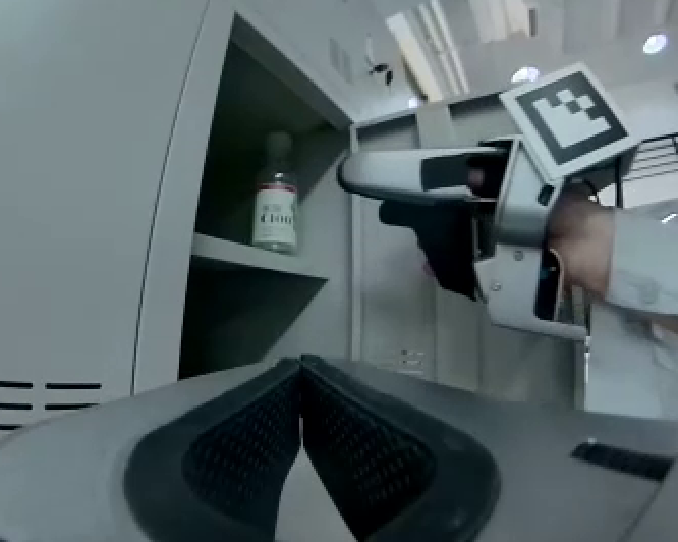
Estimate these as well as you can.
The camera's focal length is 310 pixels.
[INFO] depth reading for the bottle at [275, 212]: 39.6 centimetres
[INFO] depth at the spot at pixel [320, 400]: 10.4 centimetres
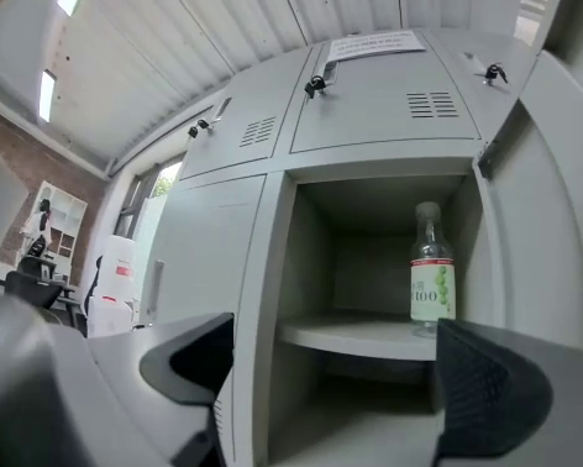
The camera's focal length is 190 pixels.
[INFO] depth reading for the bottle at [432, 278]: 19.2 centimetres
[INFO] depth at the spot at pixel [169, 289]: 29.7 centimetres
